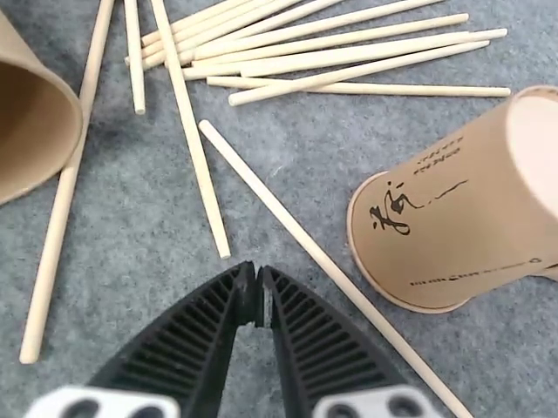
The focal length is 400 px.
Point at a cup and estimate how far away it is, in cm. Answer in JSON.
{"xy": [461, 218], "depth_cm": 12.7}
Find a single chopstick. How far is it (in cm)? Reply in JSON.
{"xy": [288, 218], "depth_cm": 17.6}
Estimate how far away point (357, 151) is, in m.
0.20
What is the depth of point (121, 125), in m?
0.18
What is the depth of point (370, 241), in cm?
17.0
